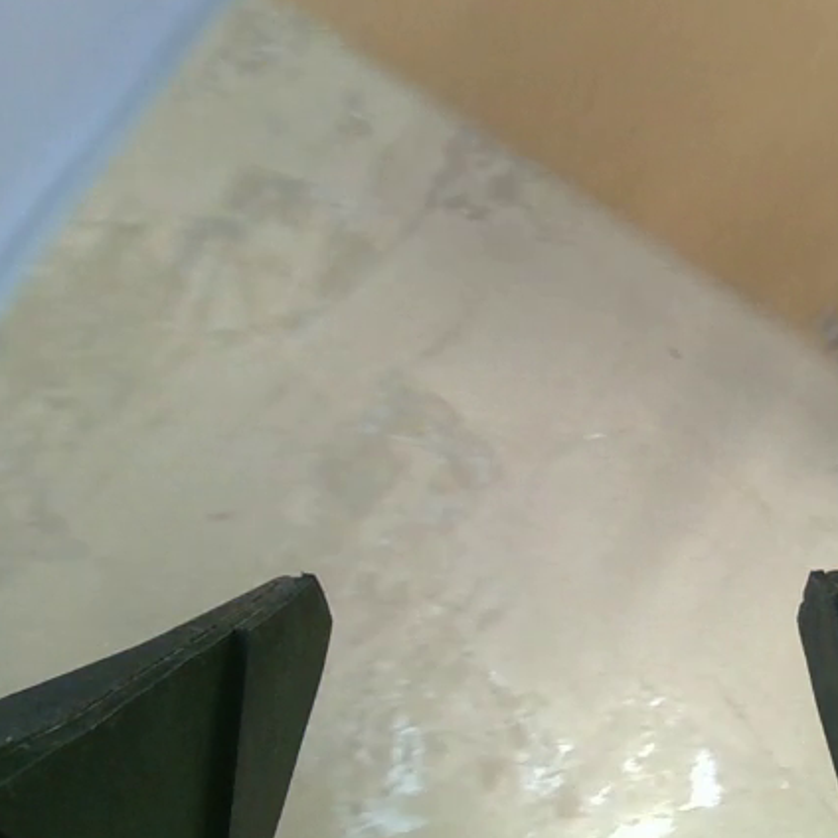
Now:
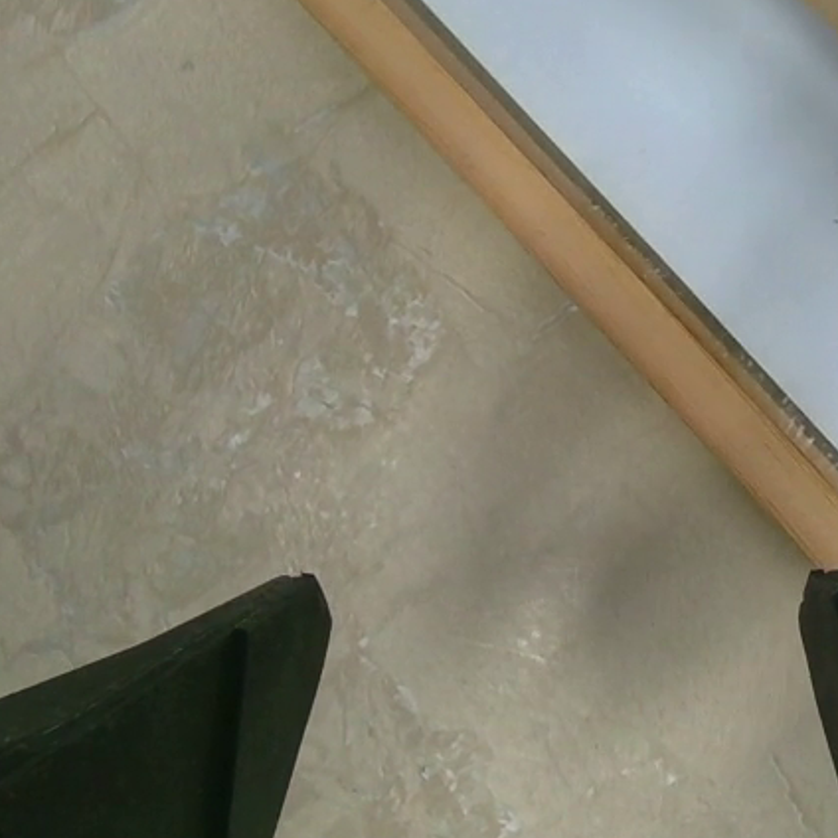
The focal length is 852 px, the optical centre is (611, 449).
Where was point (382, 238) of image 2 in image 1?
[457, 420]
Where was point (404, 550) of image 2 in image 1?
[485, 590]
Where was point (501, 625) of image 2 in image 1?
[545, 626]
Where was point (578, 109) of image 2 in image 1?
[554, 339]
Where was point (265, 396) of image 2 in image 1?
[400, 515]
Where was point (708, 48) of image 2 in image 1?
[617, 298]
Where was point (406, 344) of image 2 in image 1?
[475, 475]
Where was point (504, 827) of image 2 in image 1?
[561, 750]
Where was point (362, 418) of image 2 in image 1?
[455, 519]
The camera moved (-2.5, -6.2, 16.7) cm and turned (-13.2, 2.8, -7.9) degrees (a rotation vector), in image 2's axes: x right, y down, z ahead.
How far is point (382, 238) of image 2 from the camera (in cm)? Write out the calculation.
Same point in image 1: (457, 420)
Lens distortion: small
Corrected for the turn = (457, 420) rotated by (13.2, -2.8, 7.9) degrees = (426, 192)
Parallax in y = 192 − 238 = -46 px
Pixels from centre = 192 − 449 = -257 px
Depth = (focal length × move down − pixels from centre × move ahead) / parallax = (852 × (-6.2) − (-257) × 16.7) / (-46) = (-5282.4 − (-4291.9)) / (-46) = -990.5 / (-46) = 21.5 cm
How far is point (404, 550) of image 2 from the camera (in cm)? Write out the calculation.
Same point in image 1: (485, 590)
Lens distortion: small
Corrected for the turn = (485, 590) rotated by (13.2, -2.8, 7.9) degrees = (439, 372)
Parallax in y = 372 − 550 = -178 px
Pixels from centre = 372 − 449 = -77 px
Depth = (focal length × move down − pixels from centre × move ahead) / parallax = (852 × (-6.2) − (-77) × 16.7) / (-178) = (-5282.4 − (-1285.9)) / (-178) = -3996.5 / (-178) = 22.5 cm
